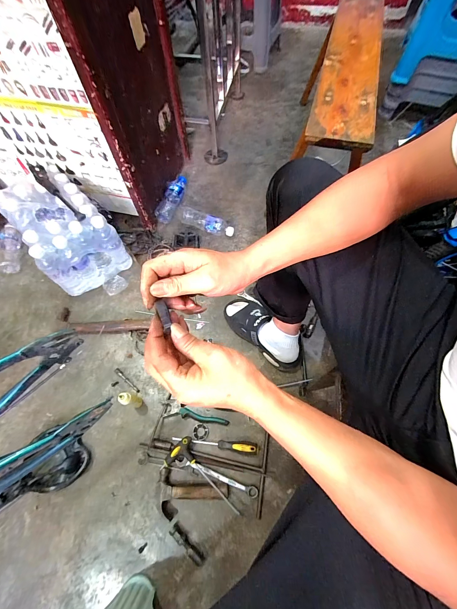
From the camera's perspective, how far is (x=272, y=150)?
124.0cm

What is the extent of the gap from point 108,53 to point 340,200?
2.312 feet

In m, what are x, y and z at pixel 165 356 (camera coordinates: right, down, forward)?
(-0.067, 0.055, 0.274)

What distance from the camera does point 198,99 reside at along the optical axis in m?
1.43

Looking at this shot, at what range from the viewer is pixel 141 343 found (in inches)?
31.85

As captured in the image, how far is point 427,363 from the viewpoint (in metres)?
0.33

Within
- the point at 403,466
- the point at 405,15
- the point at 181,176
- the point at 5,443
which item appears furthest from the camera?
the point at 405,15

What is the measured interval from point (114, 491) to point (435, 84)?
1896 mm

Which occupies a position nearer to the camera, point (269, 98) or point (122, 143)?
point (122, 143)

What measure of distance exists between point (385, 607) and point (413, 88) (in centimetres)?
167.3

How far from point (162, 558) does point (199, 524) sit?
0.338 feet

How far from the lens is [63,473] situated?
2.077ft

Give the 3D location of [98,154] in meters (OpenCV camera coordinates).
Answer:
(-0.396, -0.455, 0.801)

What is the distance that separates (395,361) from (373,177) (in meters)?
0.24

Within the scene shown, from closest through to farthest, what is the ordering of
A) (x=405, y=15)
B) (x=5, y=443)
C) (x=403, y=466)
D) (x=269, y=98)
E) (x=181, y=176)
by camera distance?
(x=403, y=466)
(x=5, y=443)
(x=181, y=176)
(x=269, y=98)
(x=405, y=15)

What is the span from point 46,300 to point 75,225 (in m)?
0.30

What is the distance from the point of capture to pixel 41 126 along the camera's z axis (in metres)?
0.76

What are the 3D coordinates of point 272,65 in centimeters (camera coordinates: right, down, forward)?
(25.5, -138.9, 153.9)

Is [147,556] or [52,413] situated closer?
[147,556]

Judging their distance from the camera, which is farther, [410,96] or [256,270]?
[410,96]

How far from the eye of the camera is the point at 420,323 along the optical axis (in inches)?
13.88

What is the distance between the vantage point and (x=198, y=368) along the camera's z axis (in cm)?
27.3

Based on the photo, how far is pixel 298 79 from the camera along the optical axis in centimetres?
147.0
